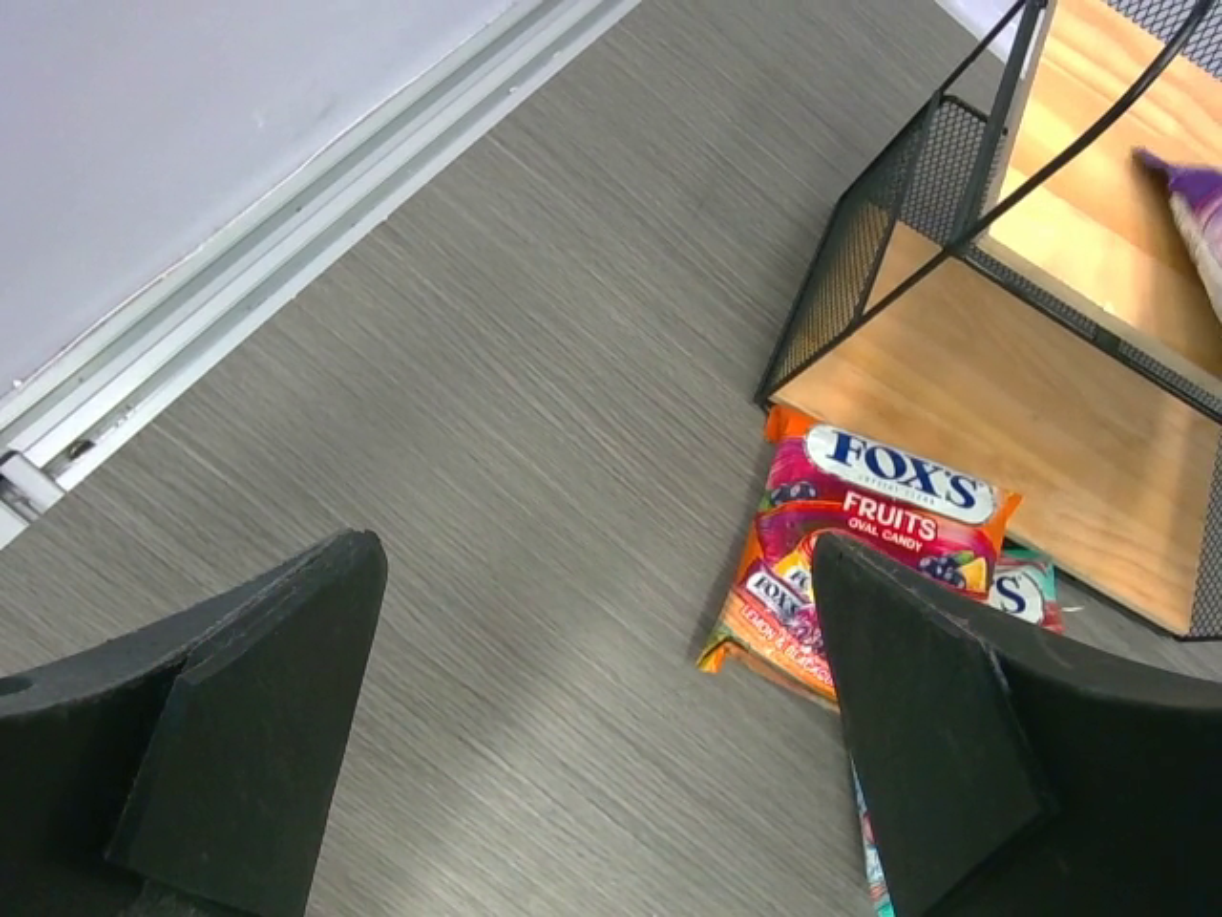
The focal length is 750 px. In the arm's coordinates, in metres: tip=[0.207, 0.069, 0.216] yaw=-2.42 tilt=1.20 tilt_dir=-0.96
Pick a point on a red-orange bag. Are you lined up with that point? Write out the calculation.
Red-orange bag: pixel (846, 493)
Where the gripper would land, going straight down: (482, 634)
Offset right in the image ≈ 0.165 m
Offset up in the image ≈ 0.065 m
Image right, in the arm's axes = (cos(yaw), sin(yaw)) = (cos(-2.42), sin(-2.42)) = (-0.751, -0.661)
Image up, in the arm's axes = (-sin(yaw), cos(yaw)) = (0.661, -0.751)
Move = offset right × image right + offset up × image up = 0.165 × (-0.751, -0.661) + 0.065 × (0.661, -0.751) = (-0.081, -0.158) m
Target = tip + move = (0.207, 0.069) + (-0.081, -0.158) = (0.126, -0.089) m
Distance to move = √((-0.081)² + (-0.158)²) = 0.178 m
Lined up (within 0.02 m)? 0.178 ≥ 0.02, so no
